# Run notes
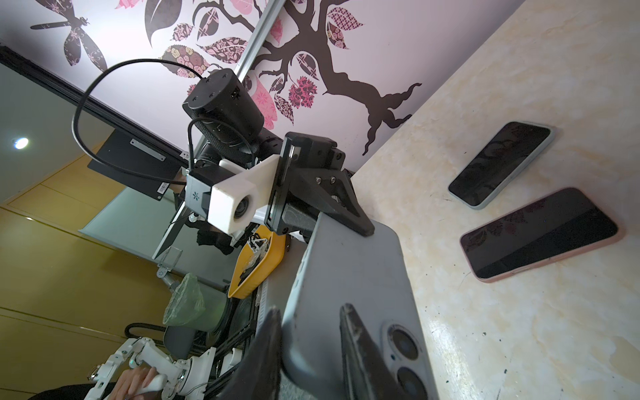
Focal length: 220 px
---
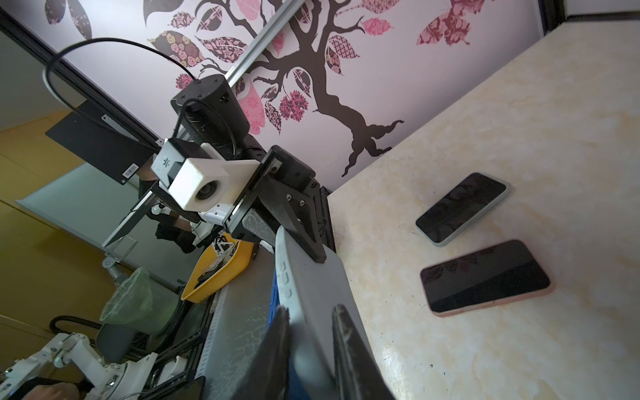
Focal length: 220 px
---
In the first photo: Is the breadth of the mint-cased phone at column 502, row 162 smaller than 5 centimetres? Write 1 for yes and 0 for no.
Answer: 0
